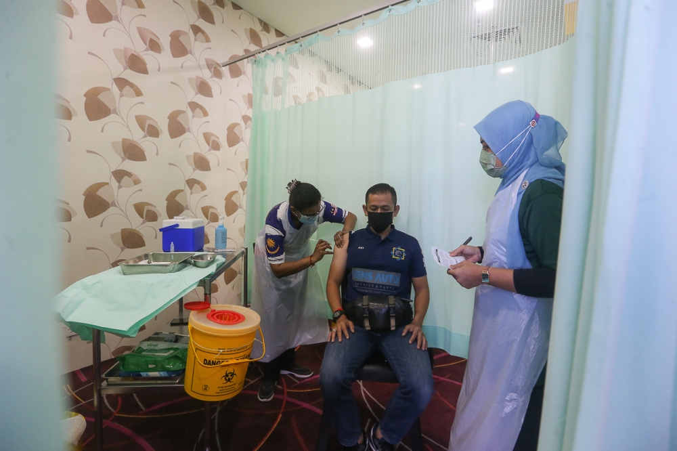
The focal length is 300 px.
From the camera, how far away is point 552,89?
4.14 ft

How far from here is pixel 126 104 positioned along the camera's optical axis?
6.41ft

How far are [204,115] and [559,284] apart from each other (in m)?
2.55

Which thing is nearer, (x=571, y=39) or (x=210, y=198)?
(x=571, y=39)

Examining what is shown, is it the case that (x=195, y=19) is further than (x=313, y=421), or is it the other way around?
(x=195, y=19)

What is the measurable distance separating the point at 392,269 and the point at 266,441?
0.94 metres

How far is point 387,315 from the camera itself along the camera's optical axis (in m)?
1.30

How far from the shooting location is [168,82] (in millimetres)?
2158

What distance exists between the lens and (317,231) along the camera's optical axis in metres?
2.05

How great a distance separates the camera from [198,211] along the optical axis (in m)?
2.41

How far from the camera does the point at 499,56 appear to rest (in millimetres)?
1349

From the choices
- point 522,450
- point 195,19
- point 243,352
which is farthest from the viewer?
point 195,19

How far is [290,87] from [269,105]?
8.7 inches

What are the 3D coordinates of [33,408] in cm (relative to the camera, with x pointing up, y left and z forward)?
(-15, 25, 25)

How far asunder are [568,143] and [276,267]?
1.41 m

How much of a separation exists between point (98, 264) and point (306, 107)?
1.64 metres

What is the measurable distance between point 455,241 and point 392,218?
1.11 ft

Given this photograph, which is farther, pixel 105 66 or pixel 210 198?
pixel 210 198

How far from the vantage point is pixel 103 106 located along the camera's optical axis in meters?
1.85

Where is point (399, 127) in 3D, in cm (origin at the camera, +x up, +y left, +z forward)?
(54, -33, 167)

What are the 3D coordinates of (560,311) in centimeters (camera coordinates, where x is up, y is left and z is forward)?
(-14, -35, 49)

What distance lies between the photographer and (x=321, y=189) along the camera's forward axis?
1.98 metres

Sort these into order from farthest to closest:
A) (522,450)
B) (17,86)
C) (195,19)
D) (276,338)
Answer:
(195,19), (276,338), (522,450), (17,86)
